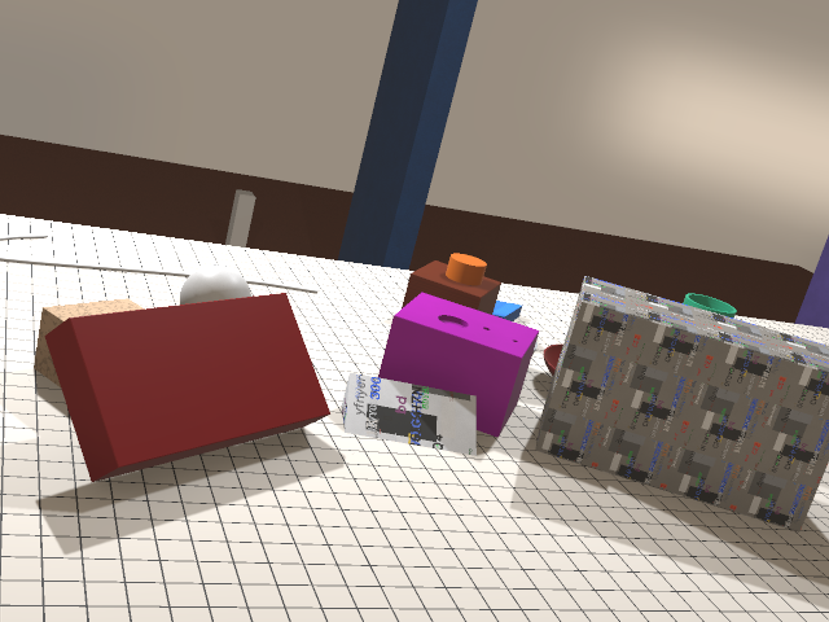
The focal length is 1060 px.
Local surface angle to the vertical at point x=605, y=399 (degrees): 0
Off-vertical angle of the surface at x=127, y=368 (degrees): 45
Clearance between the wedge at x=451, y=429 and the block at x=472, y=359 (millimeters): 4
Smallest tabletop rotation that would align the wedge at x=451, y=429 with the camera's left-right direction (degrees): 7
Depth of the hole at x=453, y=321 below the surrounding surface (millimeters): 4
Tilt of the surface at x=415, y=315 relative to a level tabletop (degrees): 1
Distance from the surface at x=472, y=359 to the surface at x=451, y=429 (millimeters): 57
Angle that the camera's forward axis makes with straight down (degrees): 73
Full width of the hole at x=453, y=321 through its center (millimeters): 24
